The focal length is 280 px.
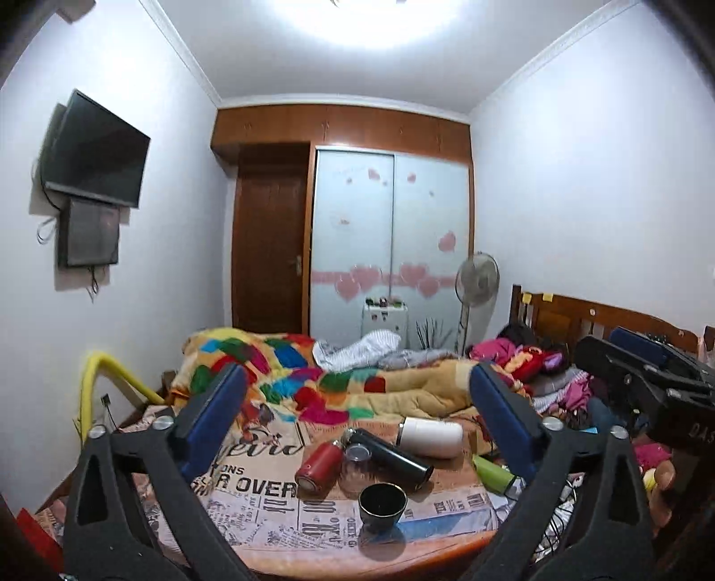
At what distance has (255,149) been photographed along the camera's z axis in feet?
7.674

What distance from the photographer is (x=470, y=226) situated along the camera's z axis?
248.9cm

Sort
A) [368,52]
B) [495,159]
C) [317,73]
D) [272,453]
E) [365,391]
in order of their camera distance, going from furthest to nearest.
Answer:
[495,159]
[317,73]
[368,52]
[365,391]
[272,453]

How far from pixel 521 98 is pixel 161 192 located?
273.5cm

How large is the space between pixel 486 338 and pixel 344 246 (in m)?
1.505

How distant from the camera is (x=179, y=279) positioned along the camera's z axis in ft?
6.242

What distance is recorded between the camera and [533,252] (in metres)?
1.583

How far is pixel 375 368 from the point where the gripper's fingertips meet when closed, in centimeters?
102.2

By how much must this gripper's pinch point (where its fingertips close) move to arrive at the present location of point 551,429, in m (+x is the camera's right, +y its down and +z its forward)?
(0.068, 0.015, -0.061)

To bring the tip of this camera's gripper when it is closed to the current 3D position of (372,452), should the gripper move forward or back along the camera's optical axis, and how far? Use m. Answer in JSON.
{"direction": "forward", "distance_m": 0.353}

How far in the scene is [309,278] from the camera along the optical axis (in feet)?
7.857

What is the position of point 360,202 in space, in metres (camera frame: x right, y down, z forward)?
(0.022, -0.766, 2.392)

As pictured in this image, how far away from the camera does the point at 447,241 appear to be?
2481mm

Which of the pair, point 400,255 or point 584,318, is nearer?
point 584,318

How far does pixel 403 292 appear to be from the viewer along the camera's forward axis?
2.487m

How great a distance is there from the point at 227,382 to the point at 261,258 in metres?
3.052

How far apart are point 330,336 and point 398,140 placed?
194.9 cm

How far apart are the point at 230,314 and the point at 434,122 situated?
3078mm

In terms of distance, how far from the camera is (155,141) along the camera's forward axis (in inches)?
49.46

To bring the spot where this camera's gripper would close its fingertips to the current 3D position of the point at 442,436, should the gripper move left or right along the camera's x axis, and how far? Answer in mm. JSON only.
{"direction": "right", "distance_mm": 177}

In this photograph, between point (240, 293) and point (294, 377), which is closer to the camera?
point (294, 377)

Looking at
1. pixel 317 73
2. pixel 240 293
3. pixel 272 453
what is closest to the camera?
pixel 272 453

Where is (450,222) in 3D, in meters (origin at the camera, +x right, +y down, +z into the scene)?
(0.874, -0.625, 2.467)

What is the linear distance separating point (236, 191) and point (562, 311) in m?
3.285

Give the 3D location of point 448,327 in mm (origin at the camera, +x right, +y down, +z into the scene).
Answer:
(863, 377, 2523)

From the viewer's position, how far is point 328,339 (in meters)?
2.470
